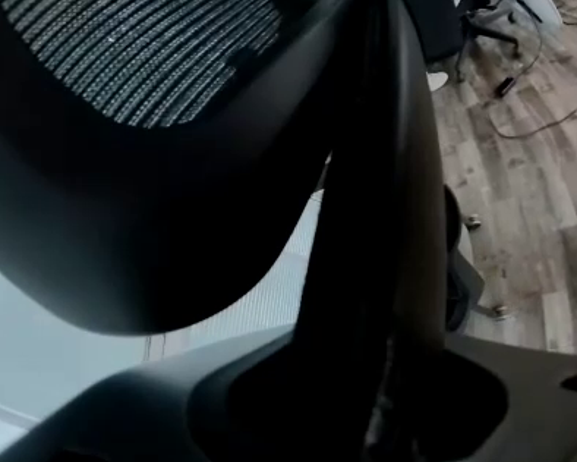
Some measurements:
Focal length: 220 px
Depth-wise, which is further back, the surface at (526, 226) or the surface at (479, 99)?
The surface at (479, 99).
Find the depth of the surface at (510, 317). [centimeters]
52.1 cm.
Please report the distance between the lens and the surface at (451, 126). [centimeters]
91.4 cm.
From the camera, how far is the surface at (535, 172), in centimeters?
51.6 cm.
